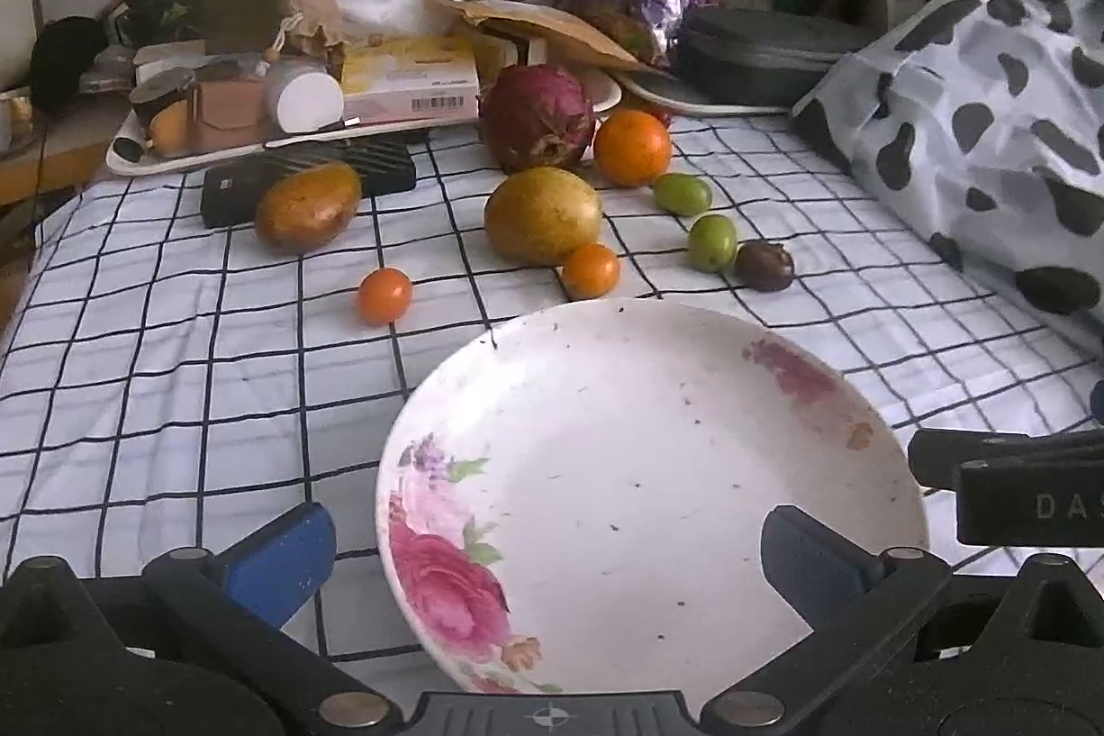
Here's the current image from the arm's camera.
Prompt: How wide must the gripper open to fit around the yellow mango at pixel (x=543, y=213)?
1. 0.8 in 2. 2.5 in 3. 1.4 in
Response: 2

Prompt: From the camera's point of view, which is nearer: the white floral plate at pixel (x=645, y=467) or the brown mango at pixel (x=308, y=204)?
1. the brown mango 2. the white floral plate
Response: 2

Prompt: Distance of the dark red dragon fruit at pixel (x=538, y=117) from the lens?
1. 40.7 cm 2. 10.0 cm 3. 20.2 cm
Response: 1

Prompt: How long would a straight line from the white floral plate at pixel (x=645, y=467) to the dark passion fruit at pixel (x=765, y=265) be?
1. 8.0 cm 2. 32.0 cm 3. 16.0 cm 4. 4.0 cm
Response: 3

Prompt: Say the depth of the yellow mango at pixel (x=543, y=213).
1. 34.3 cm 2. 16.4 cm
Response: 1

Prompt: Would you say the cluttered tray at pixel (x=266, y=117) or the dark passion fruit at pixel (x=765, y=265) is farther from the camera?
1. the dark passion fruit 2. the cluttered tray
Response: 2

